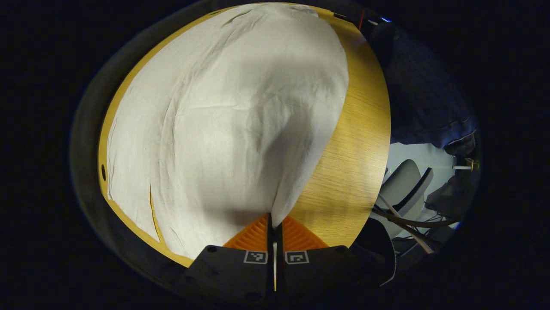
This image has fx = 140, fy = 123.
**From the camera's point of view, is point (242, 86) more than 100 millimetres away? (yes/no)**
Yes.

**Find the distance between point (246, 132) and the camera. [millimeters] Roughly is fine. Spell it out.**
One hundred forty-three millimetres.

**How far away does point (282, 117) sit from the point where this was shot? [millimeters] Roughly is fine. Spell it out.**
One hundred forty millimetres.

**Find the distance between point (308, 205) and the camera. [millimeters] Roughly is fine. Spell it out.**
One hundred fifty-three millimetres.

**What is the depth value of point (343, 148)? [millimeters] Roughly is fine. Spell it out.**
One hundred forty-six millimetres.

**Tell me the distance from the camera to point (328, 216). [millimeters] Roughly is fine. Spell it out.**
One hundred fifty-two millimetres.

